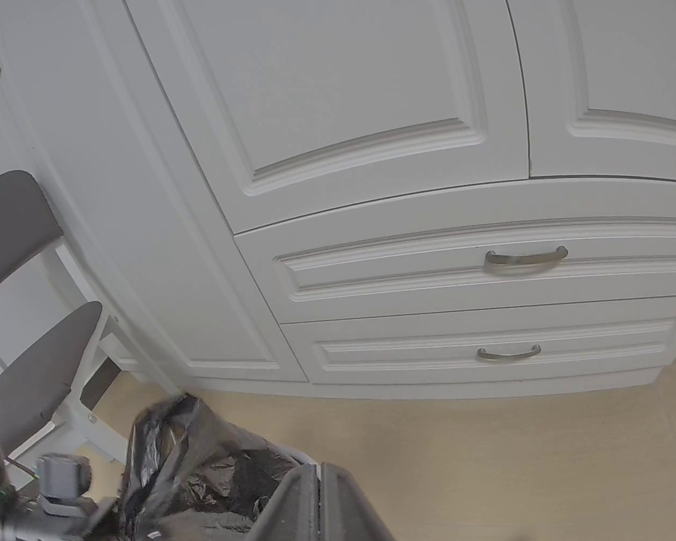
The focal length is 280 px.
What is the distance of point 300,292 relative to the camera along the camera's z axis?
439 mm

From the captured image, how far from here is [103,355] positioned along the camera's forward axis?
88.6 centimetres

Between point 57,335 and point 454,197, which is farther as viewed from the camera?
point 57,335

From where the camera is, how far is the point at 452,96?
0.856 feet

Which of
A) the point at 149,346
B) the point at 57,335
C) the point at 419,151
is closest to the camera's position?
the point at 419,151

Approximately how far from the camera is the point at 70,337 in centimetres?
32.6

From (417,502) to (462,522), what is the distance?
3.44 inches

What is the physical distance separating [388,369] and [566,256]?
34.8 cm

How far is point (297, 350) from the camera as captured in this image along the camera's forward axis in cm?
52.2

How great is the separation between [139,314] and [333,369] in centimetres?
49.4

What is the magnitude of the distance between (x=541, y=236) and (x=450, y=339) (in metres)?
0.211

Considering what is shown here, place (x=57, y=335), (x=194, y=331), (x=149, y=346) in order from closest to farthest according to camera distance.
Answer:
(x=57, y=335) → (x=194, y=331) → (x=149, y=346)

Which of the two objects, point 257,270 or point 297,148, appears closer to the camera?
point 297,148

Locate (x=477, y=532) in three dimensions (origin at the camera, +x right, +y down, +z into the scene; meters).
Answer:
(0.243, 0.405, 0.298)

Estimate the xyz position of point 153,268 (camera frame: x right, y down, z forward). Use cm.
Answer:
(-35.9, -1.6, 47.6)

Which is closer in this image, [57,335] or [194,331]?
[57,335]

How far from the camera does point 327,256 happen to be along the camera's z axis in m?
0.394

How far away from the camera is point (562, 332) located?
37.3 centimetres

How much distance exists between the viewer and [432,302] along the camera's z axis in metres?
0.397

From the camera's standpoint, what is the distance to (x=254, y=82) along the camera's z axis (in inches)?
11.18

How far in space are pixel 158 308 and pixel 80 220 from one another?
259mm

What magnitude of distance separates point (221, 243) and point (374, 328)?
28.3cm

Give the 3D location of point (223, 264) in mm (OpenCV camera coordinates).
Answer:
(-188, -15, 437)
